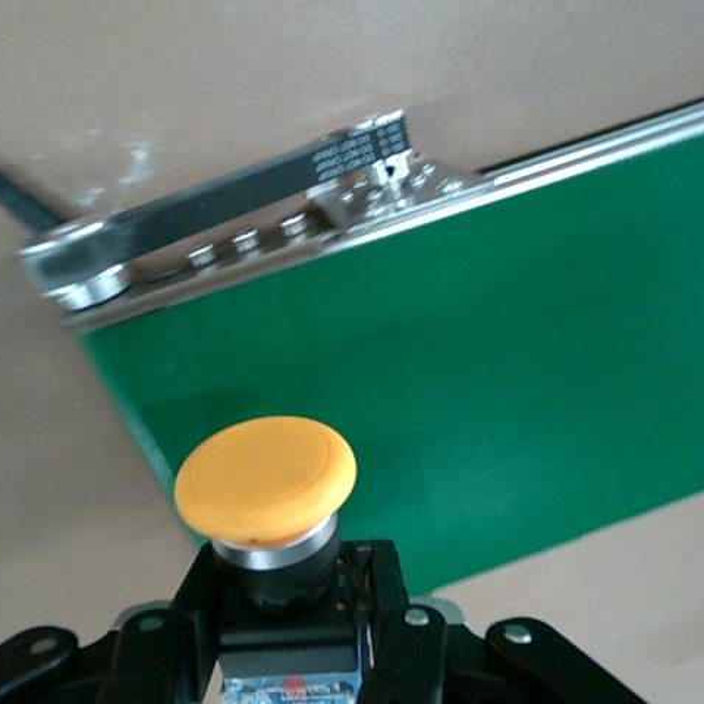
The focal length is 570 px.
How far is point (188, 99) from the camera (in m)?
0.203
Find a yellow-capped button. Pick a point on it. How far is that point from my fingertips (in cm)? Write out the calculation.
Where the fingertips would meet: pixel (298, 573), depth ~ 16.4 cm
Yellow-capped button: pixel (263, 483), depth ~ 11.5 cm
Ahead = object depth - fingertip depth = 11.5 - 16.4 = -4.9 cm
Right of the fingertips ~ -0.4 cm
Down from the fingertips ~ -3.7 cm
Total distance = sqrt(ahead**2 + right**2 + down**2) = sqrt((-4.9)**2 + (-0.4)**2 + (-3.7)**2) = 6.2 cm
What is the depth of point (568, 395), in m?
0.201
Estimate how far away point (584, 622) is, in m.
0.374
